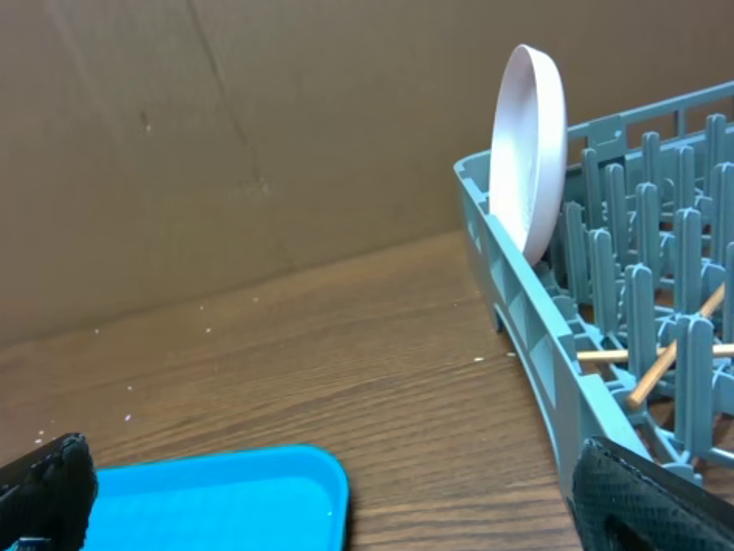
Could you estimate how far the dish rack located at column 717, row 204 is from the fingertips of the gripper? Reply in plain English.

Around 42.0 cm to the dish rack located at column 717, row 204.

